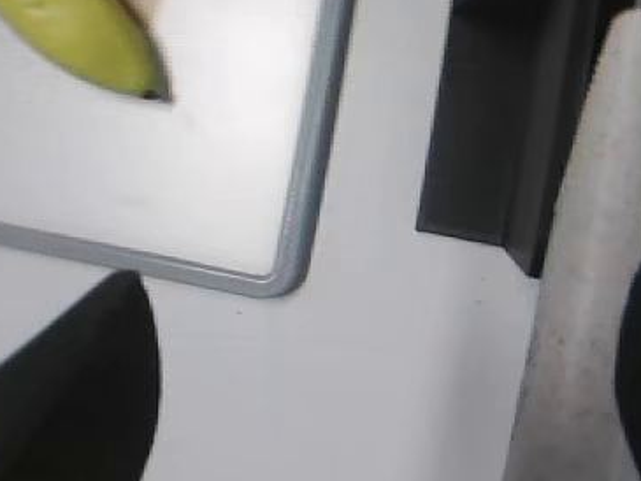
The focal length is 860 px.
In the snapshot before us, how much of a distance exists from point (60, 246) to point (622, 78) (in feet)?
0.71

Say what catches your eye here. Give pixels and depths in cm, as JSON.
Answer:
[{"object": "black knife block", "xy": [520, 30], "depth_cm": 27.9}, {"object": "blade", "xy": [592, 278], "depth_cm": 14.9}]

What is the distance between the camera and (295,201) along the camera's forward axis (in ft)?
0.97

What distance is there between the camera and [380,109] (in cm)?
29.3

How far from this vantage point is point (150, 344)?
12.1 centimetres

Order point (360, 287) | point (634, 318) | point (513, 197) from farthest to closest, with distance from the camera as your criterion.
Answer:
1. point (360, 287)
2. point (513, 197)
3. point (634, 318)

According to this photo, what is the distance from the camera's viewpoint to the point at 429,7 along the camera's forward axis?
28.7 cm

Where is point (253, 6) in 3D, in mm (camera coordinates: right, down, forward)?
(-23, -80, 290)

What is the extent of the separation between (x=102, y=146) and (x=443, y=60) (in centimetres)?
12.1

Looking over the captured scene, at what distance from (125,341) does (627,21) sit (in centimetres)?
10.2

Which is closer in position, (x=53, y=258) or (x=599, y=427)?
(x=599, y=427)

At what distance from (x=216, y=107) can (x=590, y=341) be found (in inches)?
7.06

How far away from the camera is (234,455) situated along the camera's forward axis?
0.31 meters

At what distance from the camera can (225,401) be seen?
1.018ft

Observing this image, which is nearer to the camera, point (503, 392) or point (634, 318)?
point (634, 318)

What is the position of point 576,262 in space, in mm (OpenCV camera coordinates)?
(45, 4, 150)

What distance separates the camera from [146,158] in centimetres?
30.2

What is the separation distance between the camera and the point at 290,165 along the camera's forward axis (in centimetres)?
29.4
